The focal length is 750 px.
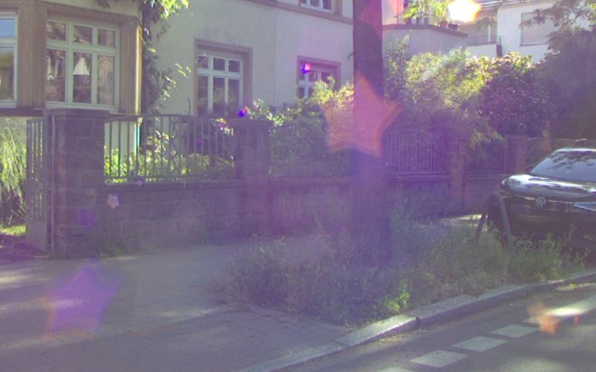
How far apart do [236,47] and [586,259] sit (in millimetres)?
10103

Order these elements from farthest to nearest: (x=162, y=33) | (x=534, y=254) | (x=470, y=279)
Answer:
(x=162, y=33) → (x=534, y=254) → (x=470, y=279)

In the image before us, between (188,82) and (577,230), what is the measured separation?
10.1 metres

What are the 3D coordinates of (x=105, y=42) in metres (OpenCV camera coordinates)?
(-4.16, -2.97, 15.73)

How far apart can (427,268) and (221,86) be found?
11622 mm

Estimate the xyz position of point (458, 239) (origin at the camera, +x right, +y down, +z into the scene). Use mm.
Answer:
(2073, 671, 10607)

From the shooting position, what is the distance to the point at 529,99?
24872mm

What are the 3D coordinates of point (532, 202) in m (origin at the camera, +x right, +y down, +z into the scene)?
(2.87, 0.19, 10.11)

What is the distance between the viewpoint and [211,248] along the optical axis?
10.0m

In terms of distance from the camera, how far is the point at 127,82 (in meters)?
14.4

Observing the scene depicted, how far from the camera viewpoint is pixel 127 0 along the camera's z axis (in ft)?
46.9

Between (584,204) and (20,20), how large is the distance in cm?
935

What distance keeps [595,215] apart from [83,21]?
9.04 metres

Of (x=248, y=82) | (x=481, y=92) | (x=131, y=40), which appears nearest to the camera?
(x=131, y=40)

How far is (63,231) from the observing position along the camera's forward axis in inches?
353

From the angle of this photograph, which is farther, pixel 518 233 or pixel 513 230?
pixel 513 230

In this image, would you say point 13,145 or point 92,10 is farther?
point 92,10

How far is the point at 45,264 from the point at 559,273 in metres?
6.22

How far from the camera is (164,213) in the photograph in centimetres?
1021

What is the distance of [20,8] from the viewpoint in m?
12.5

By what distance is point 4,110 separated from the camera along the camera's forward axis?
1255cm

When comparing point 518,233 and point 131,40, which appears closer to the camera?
point 518,233

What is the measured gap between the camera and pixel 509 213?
11.9 meters
